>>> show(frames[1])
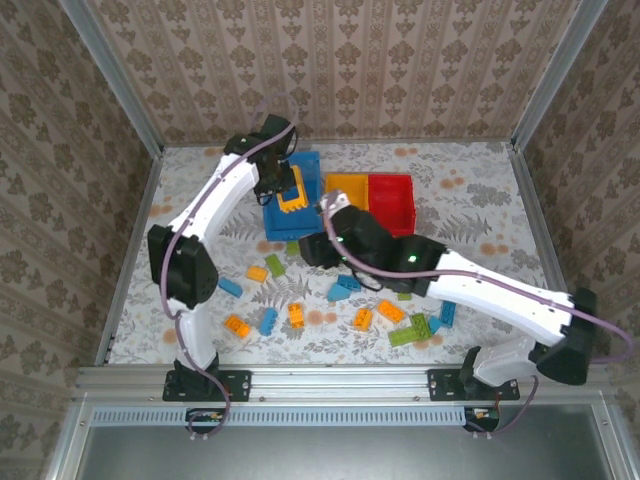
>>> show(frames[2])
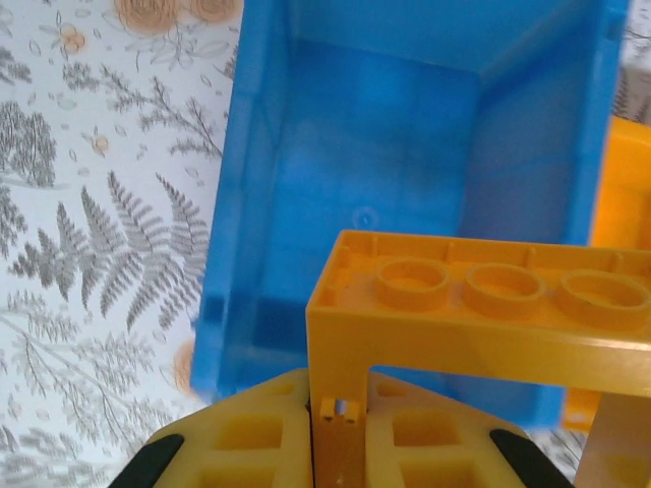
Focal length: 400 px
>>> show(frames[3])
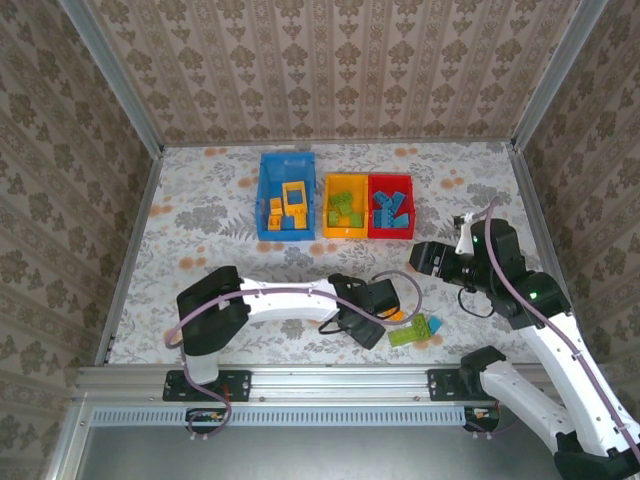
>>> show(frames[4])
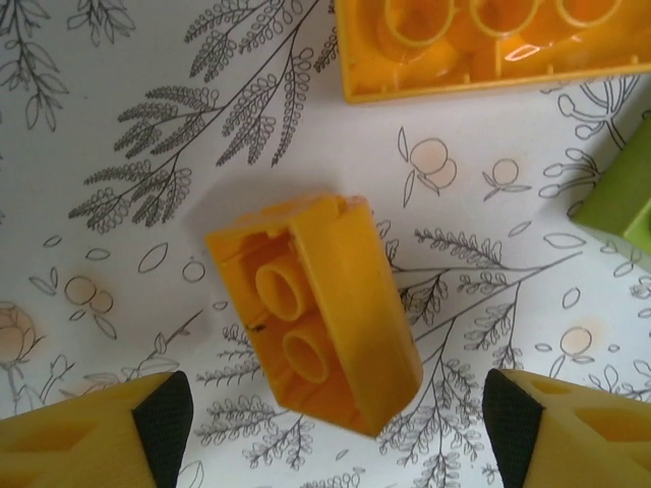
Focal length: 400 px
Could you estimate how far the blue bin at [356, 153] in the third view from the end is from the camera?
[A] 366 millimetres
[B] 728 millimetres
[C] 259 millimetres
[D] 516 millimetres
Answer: C
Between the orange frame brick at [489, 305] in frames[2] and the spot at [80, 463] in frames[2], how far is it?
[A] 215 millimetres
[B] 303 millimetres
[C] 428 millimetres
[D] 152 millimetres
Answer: B
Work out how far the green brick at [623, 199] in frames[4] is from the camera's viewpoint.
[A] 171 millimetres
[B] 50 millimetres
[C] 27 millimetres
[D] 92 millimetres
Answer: D
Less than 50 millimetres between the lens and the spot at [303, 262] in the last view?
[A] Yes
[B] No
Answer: B
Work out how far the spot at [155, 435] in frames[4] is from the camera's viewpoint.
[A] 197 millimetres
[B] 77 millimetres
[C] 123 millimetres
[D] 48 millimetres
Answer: B
